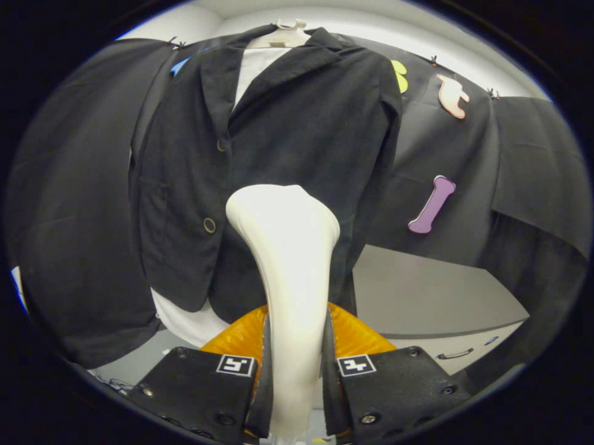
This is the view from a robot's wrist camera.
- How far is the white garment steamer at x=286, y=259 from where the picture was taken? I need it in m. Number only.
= 0.125
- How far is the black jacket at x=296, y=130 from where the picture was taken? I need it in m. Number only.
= 0.224
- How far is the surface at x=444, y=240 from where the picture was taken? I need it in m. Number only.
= 0.734
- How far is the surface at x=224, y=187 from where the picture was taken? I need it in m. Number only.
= 0.249
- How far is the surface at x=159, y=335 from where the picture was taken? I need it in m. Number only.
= 0.875
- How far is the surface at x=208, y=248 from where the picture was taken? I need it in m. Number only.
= 0.263
